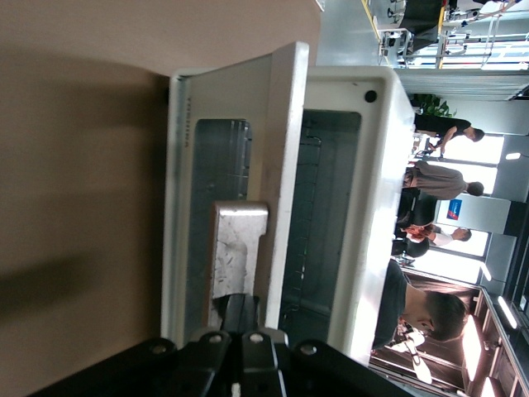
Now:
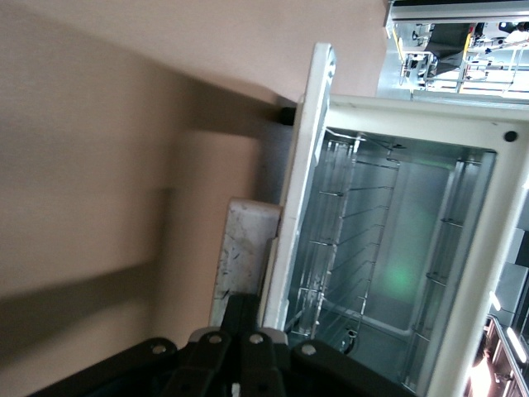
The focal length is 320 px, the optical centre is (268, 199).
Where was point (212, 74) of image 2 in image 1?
[35, 51]
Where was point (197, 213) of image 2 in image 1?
[51, 209]
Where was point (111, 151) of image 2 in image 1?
out of view
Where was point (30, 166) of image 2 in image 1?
out of view
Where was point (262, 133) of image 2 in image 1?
[140, 117]
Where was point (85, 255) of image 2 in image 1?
out of view
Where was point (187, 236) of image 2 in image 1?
[39, 235]
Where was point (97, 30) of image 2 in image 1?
out of view
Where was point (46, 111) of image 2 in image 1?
out of view
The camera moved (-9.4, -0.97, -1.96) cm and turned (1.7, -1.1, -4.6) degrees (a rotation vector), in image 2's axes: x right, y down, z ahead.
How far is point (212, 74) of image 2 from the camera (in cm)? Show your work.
Same point in image 1: (35, 51)
Lens distortion: small
With the camera's turn undone = (35, 51) rotated by (-1.7, 1.1, 4.6) degrees = (59, 47)
Shift in x = 59 − 212 = -153 px
Pixels from centre = 59 − 268 = -209 px
Depth = (focal length × move right − pixels from centre × move ahead) ÷ shift = (320 × (-9.4) − (-209) × (-1.96)) ÷ (-153) = (-3008 − 409.64) ÷ (-153) = -3417.64 ÷ (-153) = 22.3 cm
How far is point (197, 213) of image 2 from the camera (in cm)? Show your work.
Same point in image 1: (51, 209)
Lens distortion: small
With the camera's turn undone = (51, 209) rotated by (-1.7, 1.1, 4.6) degrees = (59, 201)
Shift in x = 59 − 197 = -138 px
Pixels from centre = 59 − 268 = -209 px
Depth = (focal length × move right − pixels from centre × move ahead) ÷ shift = (320 × (-9.4) − (-209) × (-1.96)) ÷ (-138) = (-3008 − 409.64) ÷ (-138) = -3417.64 ÷ (-138) = 24.8 cm
